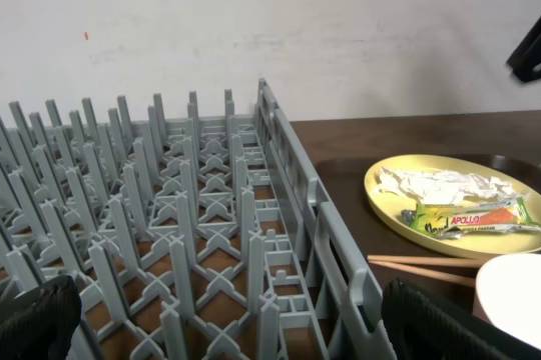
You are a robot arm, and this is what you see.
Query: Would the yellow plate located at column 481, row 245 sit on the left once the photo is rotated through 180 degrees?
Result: yes
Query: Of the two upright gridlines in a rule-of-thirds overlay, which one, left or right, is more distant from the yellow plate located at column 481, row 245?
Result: left
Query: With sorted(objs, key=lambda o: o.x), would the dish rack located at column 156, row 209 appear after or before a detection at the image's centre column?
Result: before
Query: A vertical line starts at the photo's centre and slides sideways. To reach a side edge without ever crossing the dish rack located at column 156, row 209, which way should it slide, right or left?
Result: right
